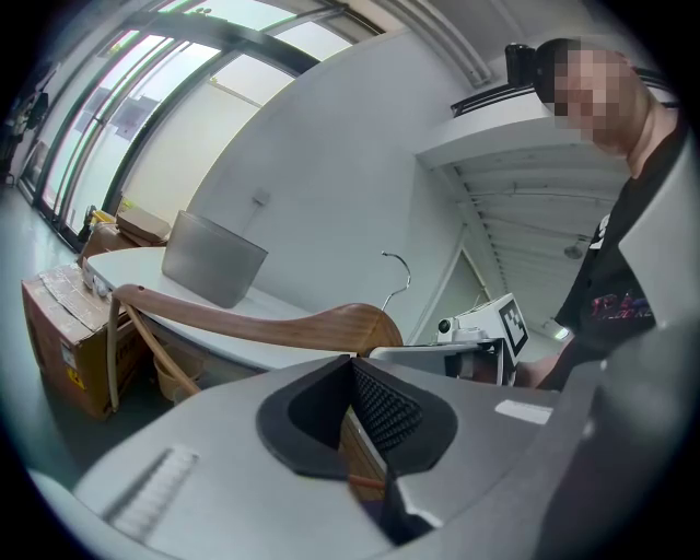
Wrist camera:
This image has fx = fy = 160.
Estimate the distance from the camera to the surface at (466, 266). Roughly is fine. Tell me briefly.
Roughly 8 feet from the viewpoint.
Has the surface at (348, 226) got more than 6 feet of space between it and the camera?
No
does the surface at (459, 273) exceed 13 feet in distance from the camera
No
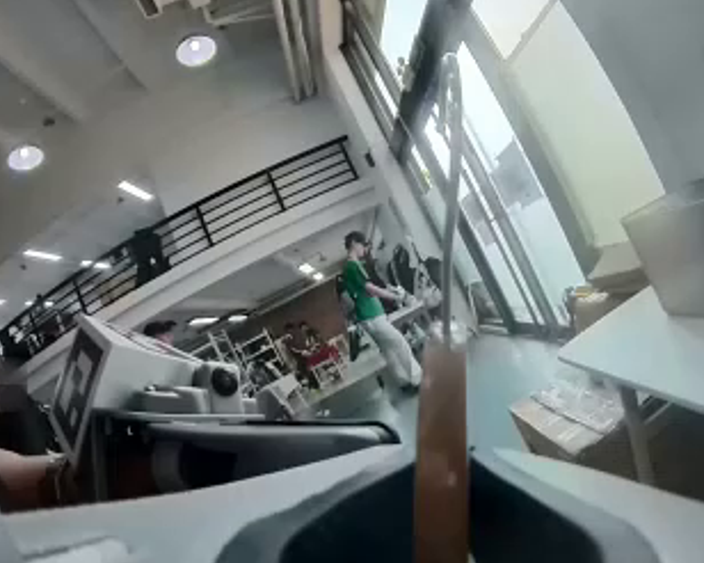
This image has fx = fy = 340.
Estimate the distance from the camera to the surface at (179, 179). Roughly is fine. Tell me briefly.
Roughly 18 feet from the viewpoint.
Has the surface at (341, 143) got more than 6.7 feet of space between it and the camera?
Yes
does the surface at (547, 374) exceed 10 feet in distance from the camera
No
